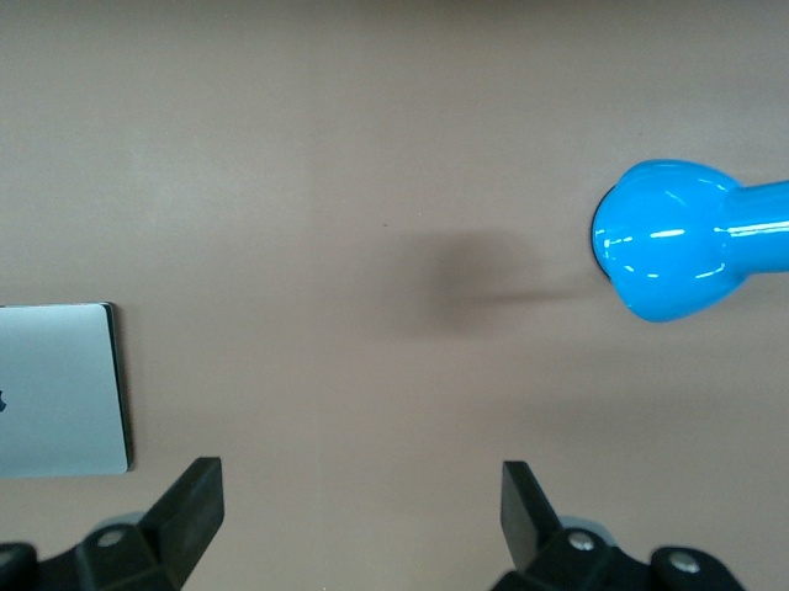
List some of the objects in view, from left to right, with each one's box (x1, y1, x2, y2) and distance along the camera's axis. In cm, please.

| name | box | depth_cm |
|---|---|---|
| silver laptop | [0, 303, 129, 478] | 57.3 |
| glossy blue vase | [592, 160, 789, 323] | 31.2 |

